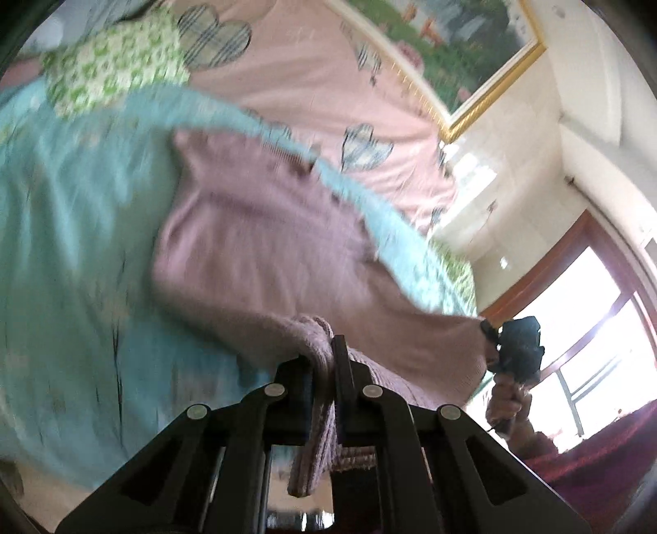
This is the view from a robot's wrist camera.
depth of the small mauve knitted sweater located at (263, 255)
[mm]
Approximately 320 mm.
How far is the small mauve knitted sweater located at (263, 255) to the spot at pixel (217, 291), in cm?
Approximately 9.9 cm.
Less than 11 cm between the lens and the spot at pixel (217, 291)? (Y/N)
N.
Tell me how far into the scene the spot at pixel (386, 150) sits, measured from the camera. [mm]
Approximately 801 mm.
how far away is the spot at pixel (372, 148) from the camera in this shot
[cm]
Approximately 77.7 cm.
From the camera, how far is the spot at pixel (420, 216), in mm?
Approximately 1046 mm.
